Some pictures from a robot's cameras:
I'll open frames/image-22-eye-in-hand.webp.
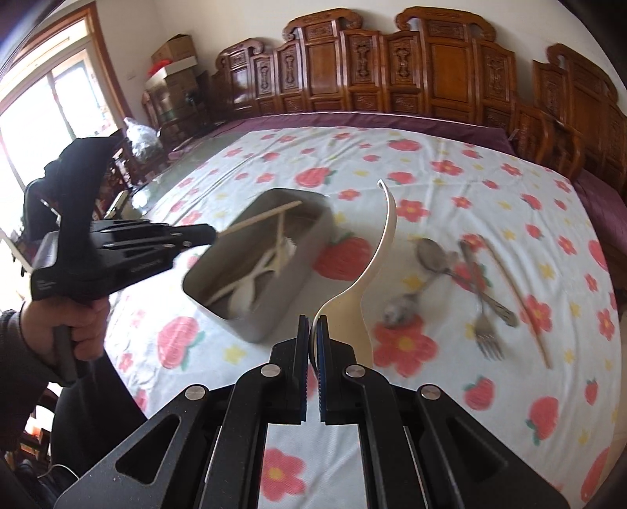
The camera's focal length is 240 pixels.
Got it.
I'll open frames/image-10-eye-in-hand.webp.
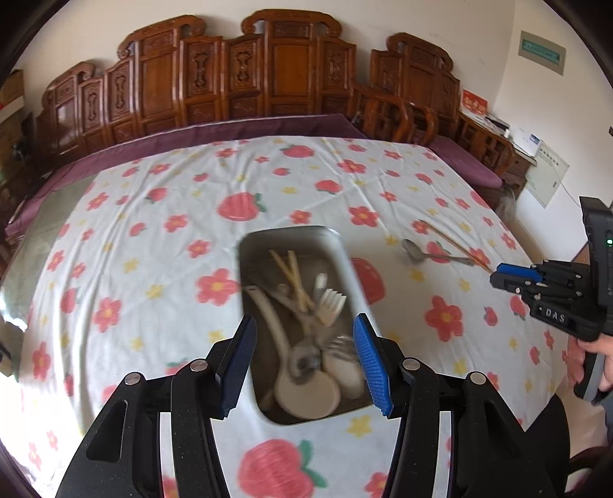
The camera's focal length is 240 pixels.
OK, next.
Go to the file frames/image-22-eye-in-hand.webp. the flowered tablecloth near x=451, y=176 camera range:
388 mm
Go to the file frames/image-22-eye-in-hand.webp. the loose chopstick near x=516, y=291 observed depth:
219 mm
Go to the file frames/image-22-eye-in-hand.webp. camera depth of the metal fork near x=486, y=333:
202 mm
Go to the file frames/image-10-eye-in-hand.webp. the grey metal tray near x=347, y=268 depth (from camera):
262 mm
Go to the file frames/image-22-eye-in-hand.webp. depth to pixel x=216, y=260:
312 mm
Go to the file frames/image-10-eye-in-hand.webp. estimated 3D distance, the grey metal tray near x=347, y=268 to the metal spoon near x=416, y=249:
156 mm
